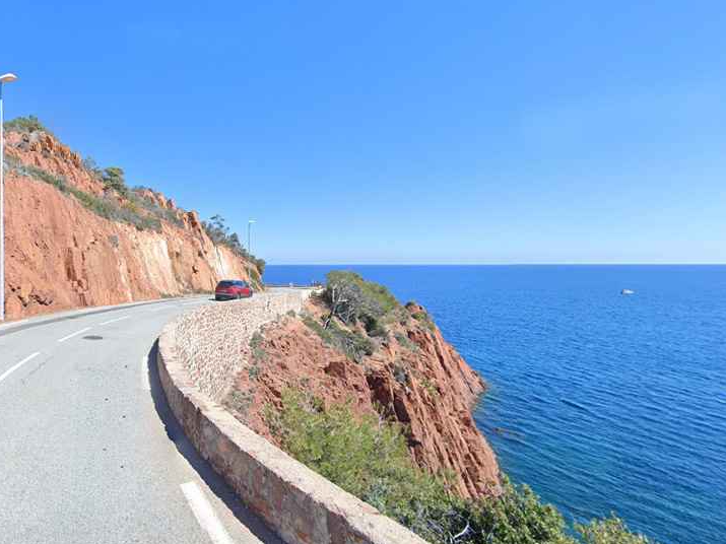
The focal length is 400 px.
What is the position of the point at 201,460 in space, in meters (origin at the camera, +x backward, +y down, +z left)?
(-4.51, 2.17, 1.86)

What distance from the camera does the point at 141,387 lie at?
718cm

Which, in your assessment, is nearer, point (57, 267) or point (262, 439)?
point (262, 439)

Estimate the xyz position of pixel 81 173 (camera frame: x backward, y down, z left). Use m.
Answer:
(-30.68, -7.70, 22.06)

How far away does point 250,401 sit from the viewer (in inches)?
475

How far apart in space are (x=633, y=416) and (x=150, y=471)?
92.3ft

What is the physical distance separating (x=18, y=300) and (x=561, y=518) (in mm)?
20710

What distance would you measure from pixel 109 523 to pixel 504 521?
447 centimetres

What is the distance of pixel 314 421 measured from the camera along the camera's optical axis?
32.5 ft

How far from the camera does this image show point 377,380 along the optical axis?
18.9 meters

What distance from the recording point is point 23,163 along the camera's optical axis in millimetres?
23526

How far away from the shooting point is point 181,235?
117 ft

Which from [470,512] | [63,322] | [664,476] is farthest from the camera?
[664,476]

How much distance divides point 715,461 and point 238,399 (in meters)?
22.3

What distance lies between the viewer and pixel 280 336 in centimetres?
1737

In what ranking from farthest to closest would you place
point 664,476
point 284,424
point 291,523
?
point 664,476, point 284,424, point 291,523

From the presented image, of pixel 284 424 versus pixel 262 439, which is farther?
pixel 284 424

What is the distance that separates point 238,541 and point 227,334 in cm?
1120

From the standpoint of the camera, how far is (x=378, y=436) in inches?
495

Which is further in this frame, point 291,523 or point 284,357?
point 284,357

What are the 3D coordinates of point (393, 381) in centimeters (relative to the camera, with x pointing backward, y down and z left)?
(-1945, 533, -144)

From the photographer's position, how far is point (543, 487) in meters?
17.2

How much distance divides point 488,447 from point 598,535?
16692mm
